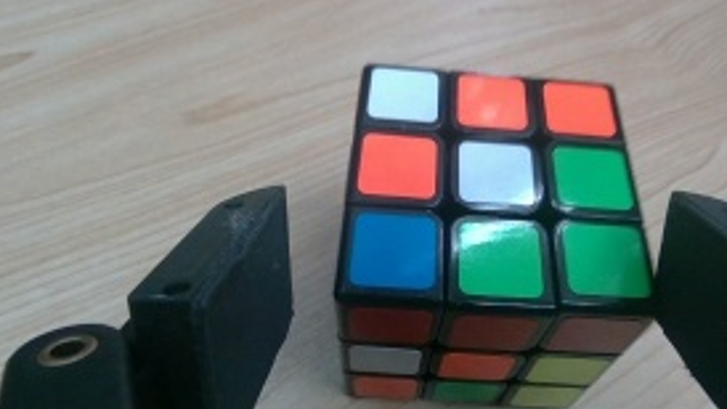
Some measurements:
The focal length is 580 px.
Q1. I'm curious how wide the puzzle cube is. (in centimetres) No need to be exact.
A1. 5

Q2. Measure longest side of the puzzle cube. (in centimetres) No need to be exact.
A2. 7

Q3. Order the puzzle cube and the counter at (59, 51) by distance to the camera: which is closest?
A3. puzzle cube

